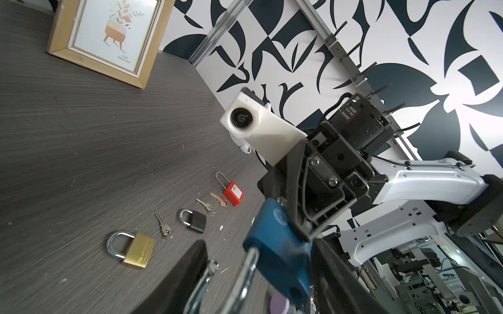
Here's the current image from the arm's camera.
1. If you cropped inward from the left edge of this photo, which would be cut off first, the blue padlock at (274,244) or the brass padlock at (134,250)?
The brass padlock.
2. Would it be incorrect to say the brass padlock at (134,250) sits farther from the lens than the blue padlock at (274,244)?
No.
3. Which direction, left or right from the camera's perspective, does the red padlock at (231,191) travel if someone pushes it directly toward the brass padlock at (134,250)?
Left.
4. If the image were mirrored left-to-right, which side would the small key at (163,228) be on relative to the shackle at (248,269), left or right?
Right.
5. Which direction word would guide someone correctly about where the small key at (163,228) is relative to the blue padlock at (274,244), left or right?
Left.
